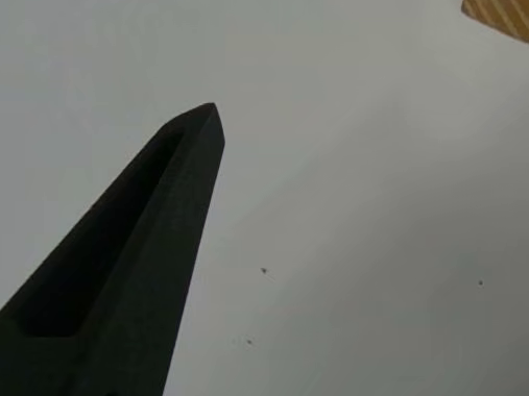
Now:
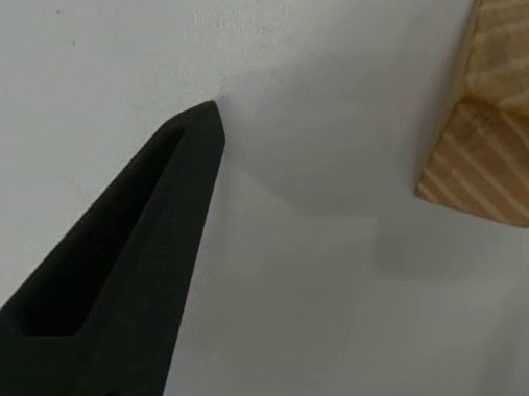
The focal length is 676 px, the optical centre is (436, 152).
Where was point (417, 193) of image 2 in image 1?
[463, 9]
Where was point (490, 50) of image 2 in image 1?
out of view
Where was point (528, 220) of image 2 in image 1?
out of view
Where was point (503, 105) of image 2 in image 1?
out of view
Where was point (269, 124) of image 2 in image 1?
out of view
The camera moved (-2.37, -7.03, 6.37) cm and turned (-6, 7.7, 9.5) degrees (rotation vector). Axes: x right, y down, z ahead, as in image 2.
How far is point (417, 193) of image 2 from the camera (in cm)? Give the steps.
Same point in image 1: (463, 9)
Lens distortion: small
Corrected for the turn = (463, 9) rotated by (6, -7.7, -9.5) degrees = (341, -63)
Shift in y = -63 - 193 = -256 px
Pixels from centre = -63 - 152 = -215 px
Depth = (focal length * move down - pixels from centre * move ahead) / shift = (676 * (-7.03) - (-215) * 6.37) / (-256) = (-4752.28 - (-1369.55)) / (-256) = -3382.73 / (-256) = 13.2 cm
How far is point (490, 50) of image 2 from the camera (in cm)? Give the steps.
Same point in image 1: out of view, so can't triangulate
Depth ~ 11.1 cm
